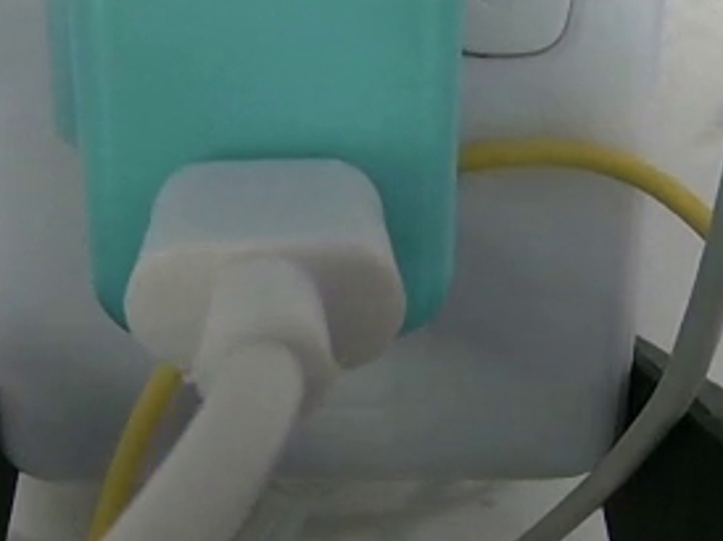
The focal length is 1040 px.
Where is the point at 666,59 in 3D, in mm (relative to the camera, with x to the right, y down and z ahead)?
(42, -29, 144)

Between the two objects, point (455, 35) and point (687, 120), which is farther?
point (687, 120)

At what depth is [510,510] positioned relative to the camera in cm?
16.7

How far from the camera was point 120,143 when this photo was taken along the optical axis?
97mm

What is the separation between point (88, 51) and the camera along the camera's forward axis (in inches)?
3.70

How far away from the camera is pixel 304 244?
87 mm

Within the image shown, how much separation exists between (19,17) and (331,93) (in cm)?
3.8

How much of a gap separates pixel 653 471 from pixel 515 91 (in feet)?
0.15

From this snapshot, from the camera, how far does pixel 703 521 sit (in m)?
0.11

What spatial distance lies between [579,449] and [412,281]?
38mm

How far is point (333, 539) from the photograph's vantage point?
0.17 metres

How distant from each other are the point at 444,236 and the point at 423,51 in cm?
1.8

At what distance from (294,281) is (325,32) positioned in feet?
0.08

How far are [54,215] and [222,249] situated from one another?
39 millimetres

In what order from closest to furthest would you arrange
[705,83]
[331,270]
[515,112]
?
[331,270]
[515,112]
[705,83]

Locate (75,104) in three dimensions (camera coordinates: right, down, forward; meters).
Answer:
(-0.029, -0.017, 0.103)

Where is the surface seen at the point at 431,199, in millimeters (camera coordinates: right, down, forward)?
(7, -7, 101)

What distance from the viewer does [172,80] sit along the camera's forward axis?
0.10 m

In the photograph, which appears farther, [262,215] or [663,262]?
[663,262]

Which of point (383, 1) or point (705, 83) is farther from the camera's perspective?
point (705, 83)

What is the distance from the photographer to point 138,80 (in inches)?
3.74

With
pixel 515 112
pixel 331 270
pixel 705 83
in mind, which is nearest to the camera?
pixel 331 270

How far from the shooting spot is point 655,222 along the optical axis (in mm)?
152
